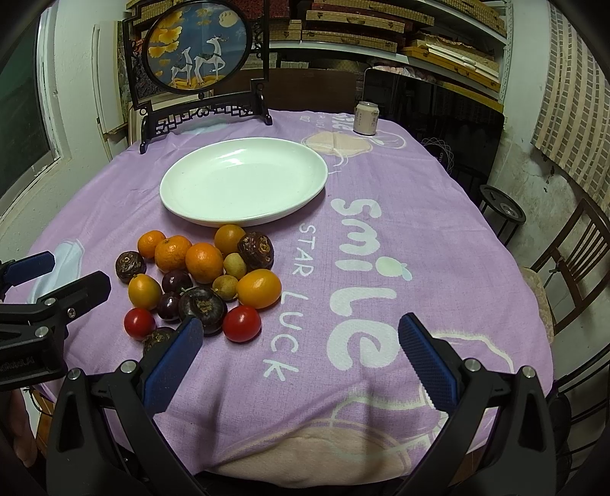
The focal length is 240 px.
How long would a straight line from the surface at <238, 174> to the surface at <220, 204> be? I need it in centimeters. 8.8 cm
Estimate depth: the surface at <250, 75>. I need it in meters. 1.028 m
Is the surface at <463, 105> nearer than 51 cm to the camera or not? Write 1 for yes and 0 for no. 0
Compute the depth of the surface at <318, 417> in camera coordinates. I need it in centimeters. 13.6 cm
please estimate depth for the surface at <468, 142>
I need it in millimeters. 1071 mm
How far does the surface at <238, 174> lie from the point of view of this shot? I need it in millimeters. 368 mm
